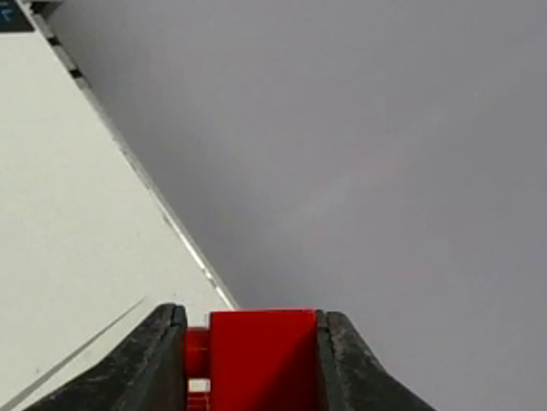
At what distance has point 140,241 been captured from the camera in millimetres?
486

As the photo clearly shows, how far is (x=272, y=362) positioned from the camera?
132mm

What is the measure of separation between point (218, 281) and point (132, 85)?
0.164 metres

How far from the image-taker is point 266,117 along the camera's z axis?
21.17 inches

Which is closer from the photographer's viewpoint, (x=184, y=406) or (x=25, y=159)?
(x=184, y=406)

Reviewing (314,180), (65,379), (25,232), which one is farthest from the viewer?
(314,180)

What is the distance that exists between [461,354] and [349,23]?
0.774 feet

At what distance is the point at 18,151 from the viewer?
1.472 feet

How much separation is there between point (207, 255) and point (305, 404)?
0.450 metres

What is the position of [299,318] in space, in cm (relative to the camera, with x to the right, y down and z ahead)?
(0.5, 2.0, 13.4)

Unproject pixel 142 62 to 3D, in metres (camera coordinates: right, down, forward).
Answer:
(-0.098, -0.107, 0.572)

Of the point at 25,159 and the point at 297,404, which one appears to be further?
the point at 25,159

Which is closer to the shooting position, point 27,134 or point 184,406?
point 184,406

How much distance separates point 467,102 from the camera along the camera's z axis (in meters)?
0.477

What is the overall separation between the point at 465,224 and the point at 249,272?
6.55 inches

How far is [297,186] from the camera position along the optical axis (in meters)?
0.538

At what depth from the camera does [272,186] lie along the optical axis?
0.547m

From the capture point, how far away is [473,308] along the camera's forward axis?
1.645 feet

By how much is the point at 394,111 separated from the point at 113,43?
0.743 ft

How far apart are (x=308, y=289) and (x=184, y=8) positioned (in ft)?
0.730

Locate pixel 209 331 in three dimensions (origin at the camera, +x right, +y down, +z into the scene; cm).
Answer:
(-1.2, 2.3, 13.6)

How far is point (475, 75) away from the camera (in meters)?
0.473

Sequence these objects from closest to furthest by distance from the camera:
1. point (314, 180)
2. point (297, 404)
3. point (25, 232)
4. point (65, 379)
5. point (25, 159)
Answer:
point (297, 404)
point (65, 379)
point (25, 232)
point (25, 159)
point (314, 180)
